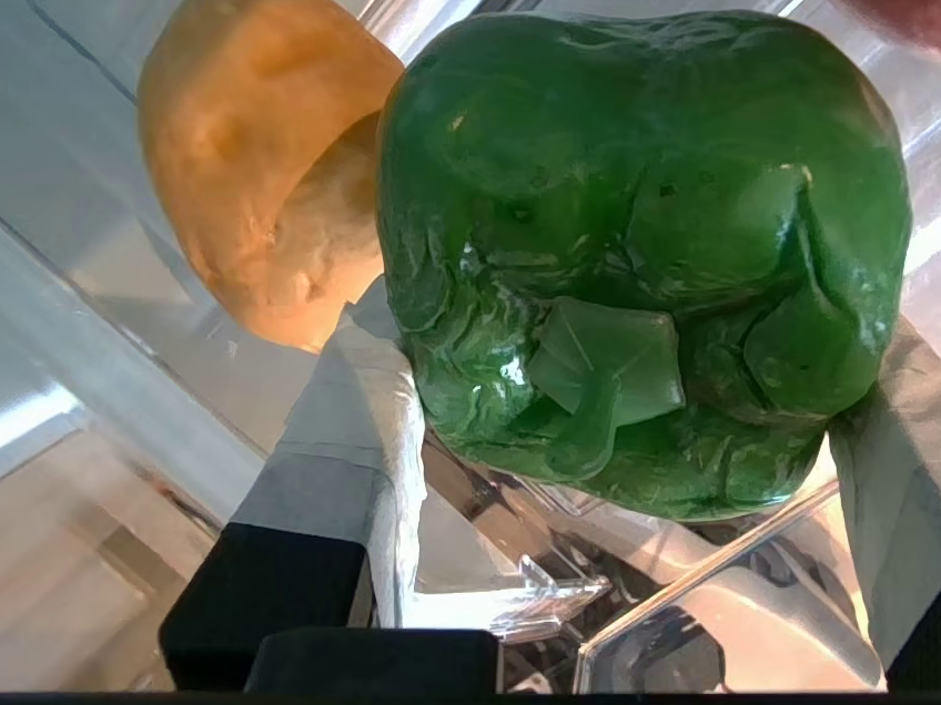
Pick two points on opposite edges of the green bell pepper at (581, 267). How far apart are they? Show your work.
Real span ≈ 6.4 cm
Opposite edges: (385, 270), (903, 263)
Span in pixels = sqrt((903 - 385)^2 + (270 - 263)^2) = 518 px
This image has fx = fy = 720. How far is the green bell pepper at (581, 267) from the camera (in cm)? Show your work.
Distance = focal length * real span / span in pixels = 720 * 6.4 / 518 = 8.9 cm
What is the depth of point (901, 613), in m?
0.08
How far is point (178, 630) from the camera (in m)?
0.06
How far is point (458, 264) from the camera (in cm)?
8.9
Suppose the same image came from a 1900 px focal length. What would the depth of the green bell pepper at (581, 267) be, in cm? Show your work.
Distance = focal length * real span / span in pixels = 1900 * 6.4 / 518 = 23.5 cm
